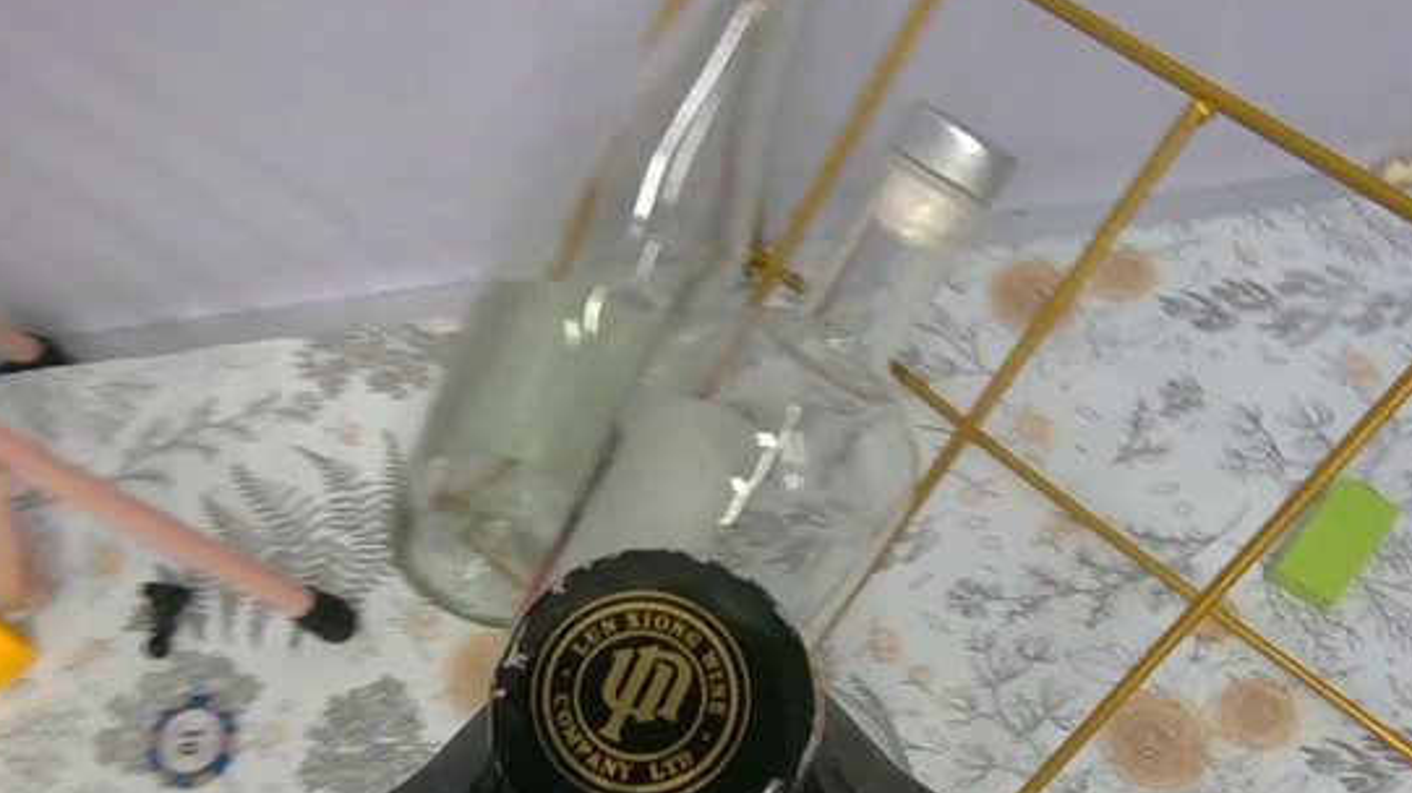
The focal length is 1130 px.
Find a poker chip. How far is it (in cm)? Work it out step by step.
Position in the image: (191, 734)
Edge pixels: (193, 697), (193, 786)
Apparent span = 786 − 697 = 89 px
Physical span ≈ 3.7 cm
Depth = focal length × physical span ÷ apparent span = 1130 × 3.7 ÷ 89 = 47.0 cm
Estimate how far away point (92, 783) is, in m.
0.473
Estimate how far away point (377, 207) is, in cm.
50.1
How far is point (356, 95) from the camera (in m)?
0.439
